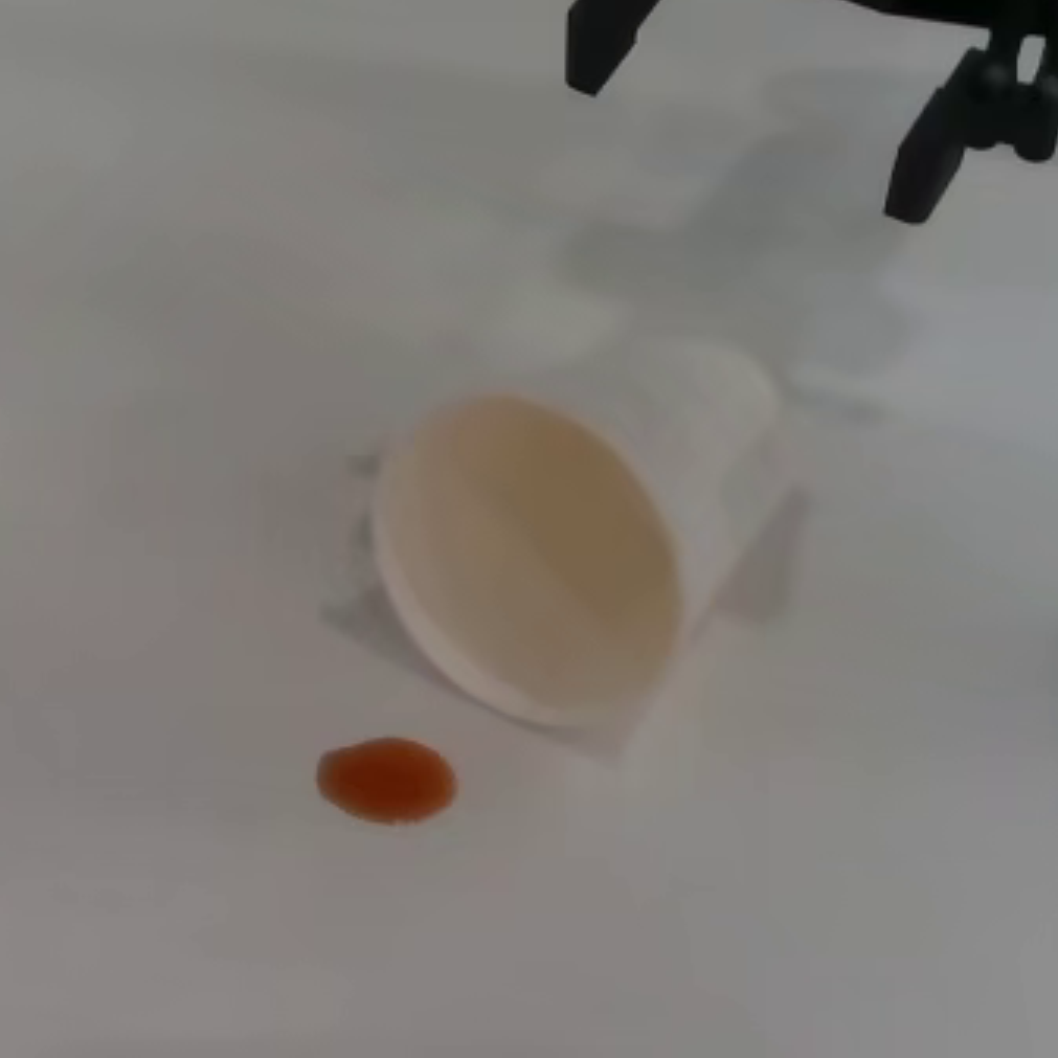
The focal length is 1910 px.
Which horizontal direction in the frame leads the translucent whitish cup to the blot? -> left
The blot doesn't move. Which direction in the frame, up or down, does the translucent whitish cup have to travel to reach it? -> down
